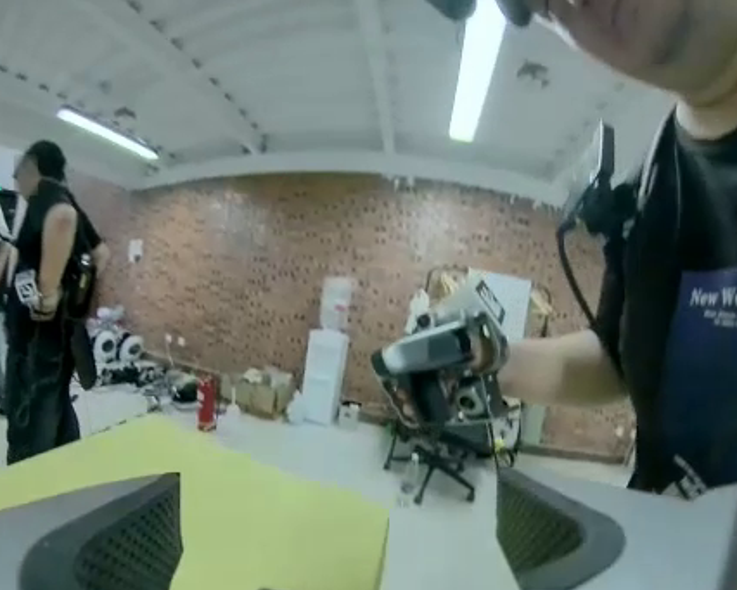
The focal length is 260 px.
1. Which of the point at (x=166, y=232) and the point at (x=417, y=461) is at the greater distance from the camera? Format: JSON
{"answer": "point at (x=166, y=232)"}
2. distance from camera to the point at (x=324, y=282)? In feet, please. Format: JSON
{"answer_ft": 8.3}
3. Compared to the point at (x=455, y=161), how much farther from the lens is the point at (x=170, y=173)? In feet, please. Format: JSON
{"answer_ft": 1.5}
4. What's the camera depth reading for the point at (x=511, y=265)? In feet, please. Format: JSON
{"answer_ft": 7.5}
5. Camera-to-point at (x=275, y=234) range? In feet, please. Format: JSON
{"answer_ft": 8.8}
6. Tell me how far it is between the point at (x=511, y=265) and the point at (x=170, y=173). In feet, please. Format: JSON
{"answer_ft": 14.0}
